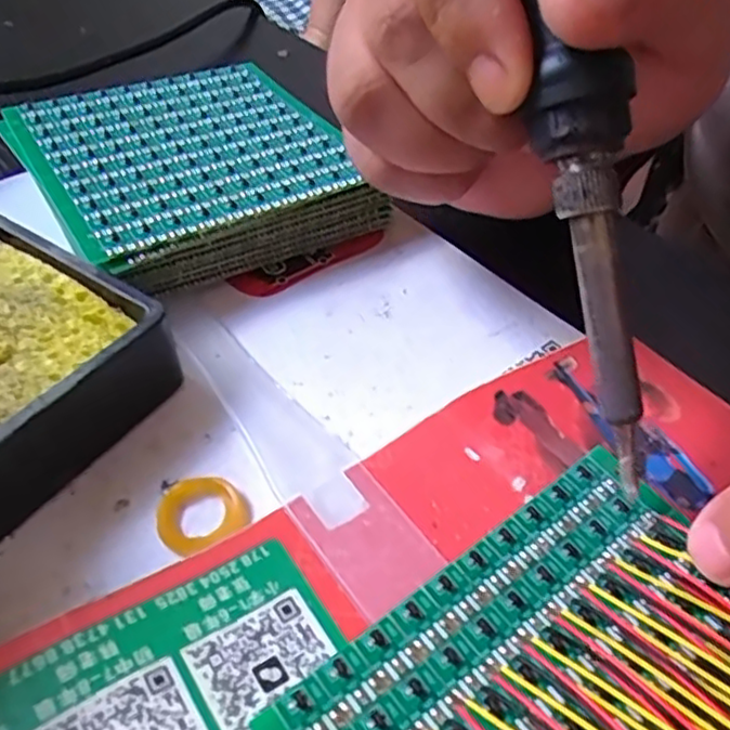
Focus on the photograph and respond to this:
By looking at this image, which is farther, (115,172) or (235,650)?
(115,172)

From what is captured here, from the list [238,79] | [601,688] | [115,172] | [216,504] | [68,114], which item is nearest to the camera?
[601,688]

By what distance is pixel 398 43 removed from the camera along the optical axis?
0.484ft

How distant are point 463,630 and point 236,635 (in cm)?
4.2

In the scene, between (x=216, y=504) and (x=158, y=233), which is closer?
(x=216, y=504)

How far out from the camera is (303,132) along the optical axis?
236 millimetres

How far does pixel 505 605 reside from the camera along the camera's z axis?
14.1cm

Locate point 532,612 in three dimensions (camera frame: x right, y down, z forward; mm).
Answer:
(31, 46, 141)

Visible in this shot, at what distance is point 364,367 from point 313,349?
0.015m

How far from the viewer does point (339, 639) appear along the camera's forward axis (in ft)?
0.454

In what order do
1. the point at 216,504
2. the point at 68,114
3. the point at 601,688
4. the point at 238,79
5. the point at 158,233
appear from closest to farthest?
the point at 601,688 < the point at 216,504 < the point at 158,233 < the point at 68,114 < the point at 238,79

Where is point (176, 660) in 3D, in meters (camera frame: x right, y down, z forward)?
(-0.033, 0.052, 0.131)

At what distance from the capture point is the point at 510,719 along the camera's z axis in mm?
128

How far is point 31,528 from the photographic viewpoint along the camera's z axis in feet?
0.507

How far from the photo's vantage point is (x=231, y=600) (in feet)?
0.464

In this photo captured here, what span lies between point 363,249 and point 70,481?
0.112 meters

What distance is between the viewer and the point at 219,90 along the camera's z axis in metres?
0.259

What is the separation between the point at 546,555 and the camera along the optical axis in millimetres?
149

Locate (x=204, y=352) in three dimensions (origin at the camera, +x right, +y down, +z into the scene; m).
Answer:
(-0.042, -0.003, 0.188)

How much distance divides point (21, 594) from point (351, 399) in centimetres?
8.3

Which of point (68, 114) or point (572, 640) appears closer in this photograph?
point (572, 640)

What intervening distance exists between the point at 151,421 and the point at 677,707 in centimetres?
12.3
